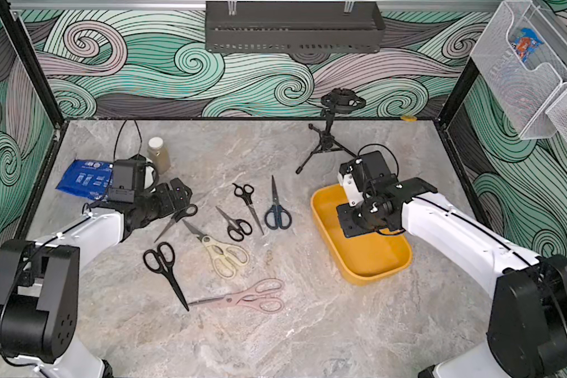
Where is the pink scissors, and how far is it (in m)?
(258, 296), 0.885 m
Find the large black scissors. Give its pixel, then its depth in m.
(161, 260), 0.940 m
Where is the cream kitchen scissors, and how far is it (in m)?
(224, 257), 0.938 m
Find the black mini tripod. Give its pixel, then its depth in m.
(340, 99), 0.886 m
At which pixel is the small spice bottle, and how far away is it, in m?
(159, 155), 1.048 m
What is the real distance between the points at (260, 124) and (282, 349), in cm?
63.4
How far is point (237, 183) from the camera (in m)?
1.085
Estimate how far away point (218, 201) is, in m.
1.049
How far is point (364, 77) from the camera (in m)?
1.172
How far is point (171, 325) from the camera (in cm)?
85.1
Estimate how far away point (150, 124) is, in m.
1.238
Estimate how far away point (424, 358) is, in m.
0.807
